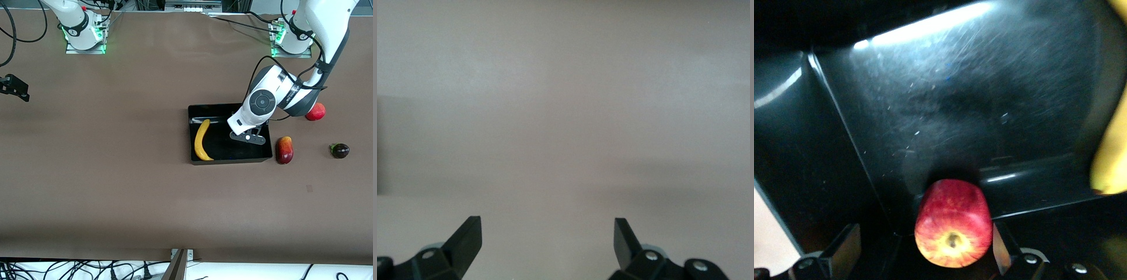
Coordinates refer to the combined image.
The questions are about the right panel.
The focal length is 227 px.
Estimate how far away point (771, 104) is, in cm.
14.5
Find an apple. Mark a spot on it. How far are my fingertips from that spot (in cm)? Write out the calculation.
Where the fingertips would meet: at (928, 227), depth ~ 16.4 cm
Apple: at (953, 223), depth ~ 17.7 cm
Forward = object depth - fingertip depth = 17.7 - 16.4 = 1.3 cm
Right of the fingertips ~ 1.9 cm
Down from the fingertips ~ 0.1 cm
Total distance = sqrt(forward**2 + right**2 + down**2) = sqrt(1.3**2 + 1.9**2 + 0.1**2) = 2.3 cm
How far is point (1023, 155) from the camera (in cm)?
22.1
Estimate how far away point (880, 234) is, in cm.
23.6
